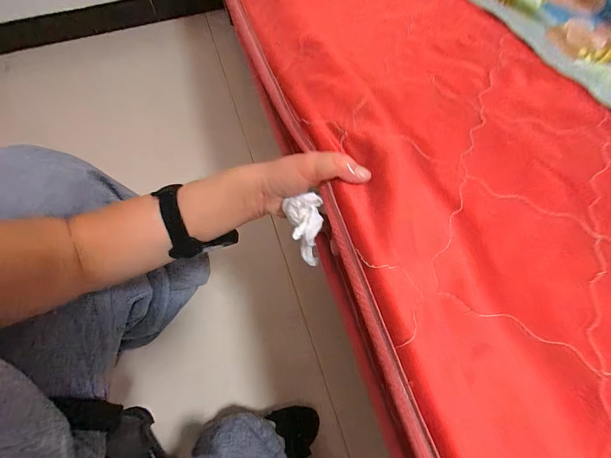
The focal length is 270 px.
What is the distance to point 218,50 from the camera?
1180mm

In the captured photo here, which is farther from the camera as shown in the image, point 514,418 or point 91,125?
point 91,125

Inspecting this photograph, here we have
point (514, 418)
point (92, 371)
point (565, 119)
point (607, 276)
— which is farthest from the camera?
point (92, 371)

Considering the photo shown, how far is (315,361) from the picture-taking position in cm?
66.2

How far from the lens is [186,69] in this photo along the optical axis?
129.8cm

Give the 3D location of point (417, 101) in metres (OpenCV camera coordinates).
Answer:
(0.110, -0.126, 0.271)

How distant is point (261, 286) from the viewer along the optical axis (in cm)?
70.7

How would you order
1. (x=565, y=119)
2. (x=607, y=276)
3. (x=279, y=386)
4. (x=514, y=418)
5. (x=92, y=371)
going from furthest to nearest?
(x=279, y=386), (x=92, y=371), (x=565, y=119), (x=607, y=276), (x=514, y=418)

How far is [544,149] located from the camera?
0.832 feet

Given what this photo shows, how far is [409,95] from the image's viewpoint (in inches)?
10.73

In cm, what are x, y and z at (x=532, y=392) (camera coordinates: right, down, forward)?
(13.4, 9.6, 16.2)

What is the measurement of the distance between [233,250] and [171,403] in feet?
1.157

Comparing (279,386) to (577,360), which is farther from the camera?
(279,386)

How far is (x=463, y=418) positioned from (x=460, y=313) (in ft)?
0.194

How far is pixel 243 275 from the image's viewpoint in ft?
2.308

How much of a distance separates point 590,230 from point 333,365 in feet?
1.865

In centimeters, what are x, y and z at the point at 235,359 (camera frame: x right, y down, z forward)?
(-16.7, 31.4, 66.0)

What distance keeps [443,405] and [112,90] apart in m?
1.787

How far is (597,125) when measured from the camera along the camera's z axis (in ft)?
0.865

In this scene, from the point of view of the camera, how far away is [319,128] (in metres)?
0.265

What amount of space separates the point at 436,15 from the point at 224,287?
2.157 ft

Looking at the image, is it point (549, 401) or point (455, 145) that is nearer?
point (549, 401)

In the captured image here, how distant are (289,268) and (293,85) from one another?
0.482 metres
